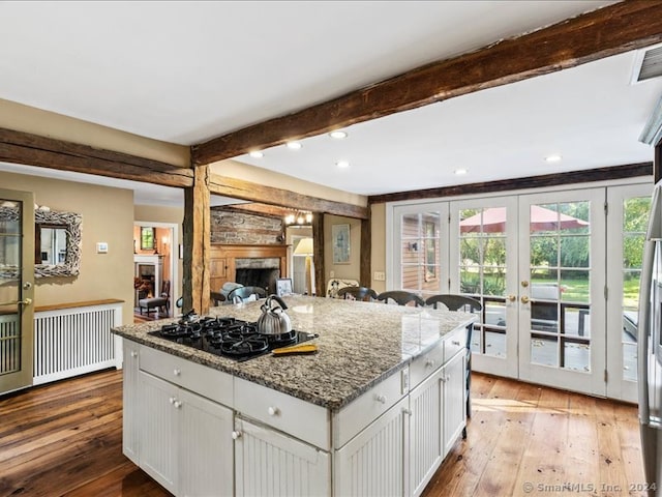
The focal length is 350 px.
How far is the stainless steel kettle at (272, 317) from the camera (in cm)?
203.7
